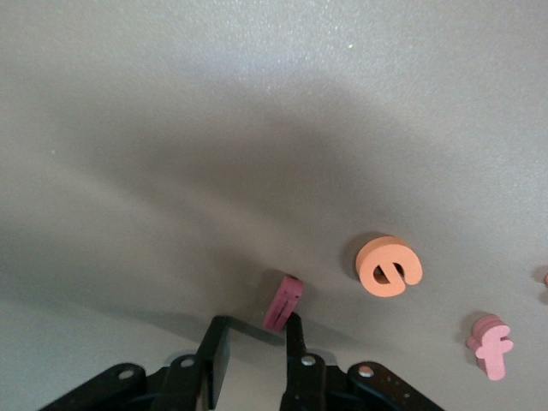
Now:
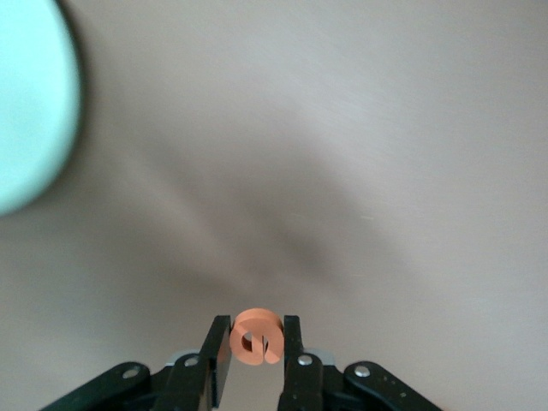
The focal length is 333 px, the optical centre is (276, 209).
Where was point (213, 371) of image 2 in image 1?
on the gripper
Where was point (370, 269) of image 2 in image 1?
[377, 18]
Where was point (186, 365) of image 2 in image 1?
on the gripper
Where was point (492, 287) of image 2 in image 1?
out of view
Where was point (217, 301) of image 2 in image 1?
[112, 205]
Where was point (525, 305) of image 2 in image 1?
out of view
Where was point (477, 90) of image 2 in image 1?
out of view
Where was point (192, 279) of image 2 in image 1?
[47, 178]
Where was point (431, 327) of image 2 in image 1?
[536, 106]
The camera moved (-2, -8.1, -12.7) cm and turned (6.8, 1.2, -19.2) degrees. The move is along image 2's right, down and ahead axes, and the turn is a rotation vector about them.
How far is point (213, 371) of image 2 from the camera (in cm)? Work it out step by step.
In image 1: it moves with the camera, so can't triangulate
Depth ≈ 12.3 cm
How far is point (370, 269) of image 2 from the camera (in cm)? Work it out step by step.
In image 1: (377, 18)
Lens distortion: small
Without the rotation = (377, 18) rotated by (-6.8, -1.2, 19.2) degrees = (412, 107)
Shift in y = 107 − 269 = -162 px
Pixels from centre = 107 − 209 = -102 px
Depth = (focal length × move down − pixels from centre × move ahead) ÷ shift = (333 × (-8.1) − (-102) × (-12.7)) ÷ (-162) = (-2697.3 − 1295.4) ÷ (-162) = -3992.7 ÷ (-162) = 24.6 cm
